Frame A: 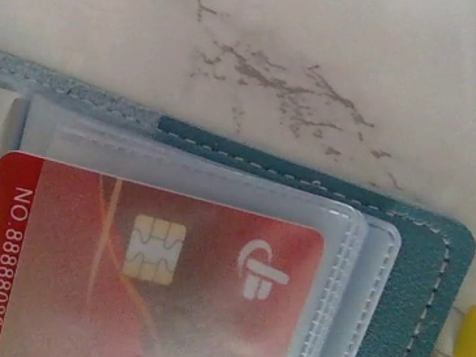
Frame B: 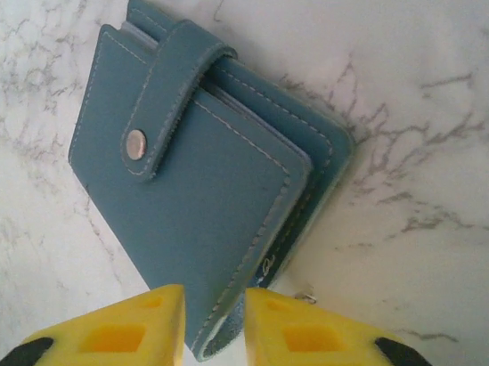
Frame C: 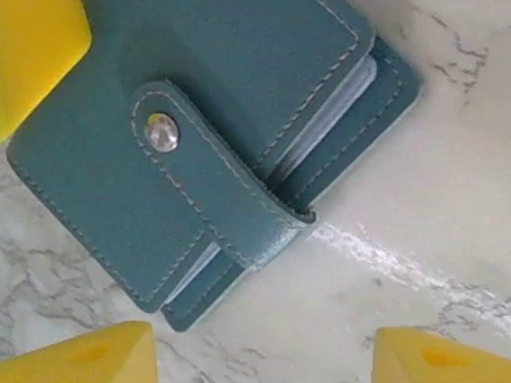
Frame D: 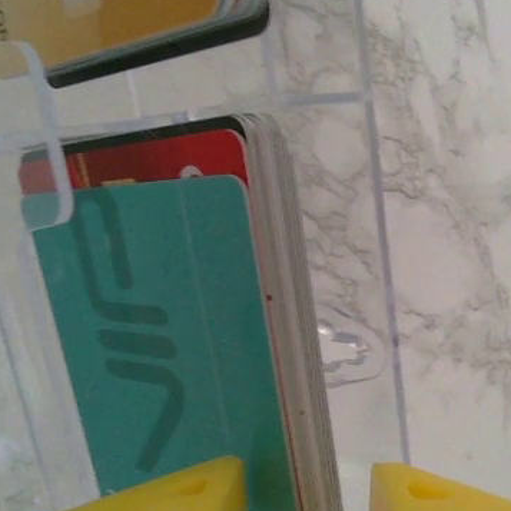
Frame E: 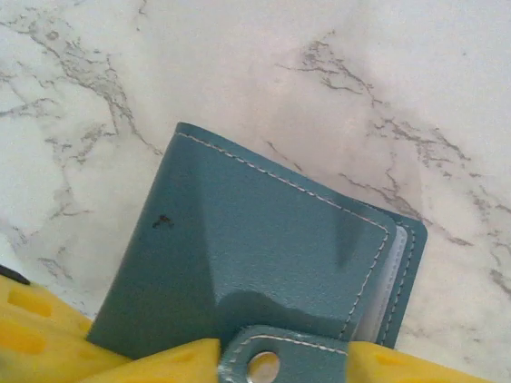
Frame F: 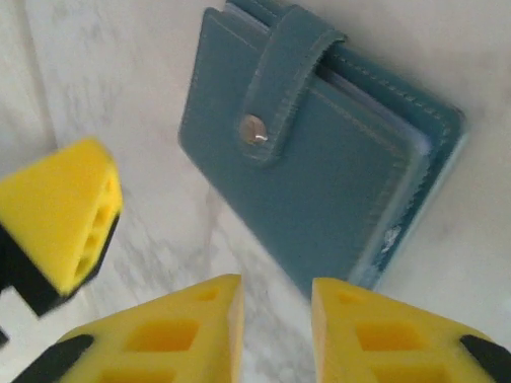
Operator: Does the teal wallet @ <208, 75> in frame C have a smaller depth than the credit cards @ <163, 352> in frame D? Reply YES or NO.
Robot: NO
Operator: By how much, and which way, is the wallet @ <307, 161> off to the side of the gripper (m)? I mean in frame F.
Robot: 0.008 m right
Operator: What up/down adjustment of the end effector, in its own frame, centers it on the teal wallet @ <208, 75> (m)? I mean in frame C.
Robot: 0.022 m up
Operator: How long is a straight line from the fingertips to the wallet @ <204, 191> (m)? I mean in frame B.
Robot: around 0.030 m
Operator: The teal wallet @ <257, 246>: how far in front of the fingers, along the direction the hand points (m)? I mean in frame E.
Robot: around 0.009 m
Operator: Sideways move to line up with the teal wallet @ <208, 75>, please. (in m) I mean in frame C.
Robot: 0.013 m left
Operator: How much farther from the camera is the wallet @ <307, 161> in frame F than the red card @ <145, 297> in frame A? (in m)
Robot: 0.033 m
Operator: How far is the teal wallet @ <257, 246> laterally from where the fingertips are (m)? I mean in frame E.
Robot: 0.007 m left
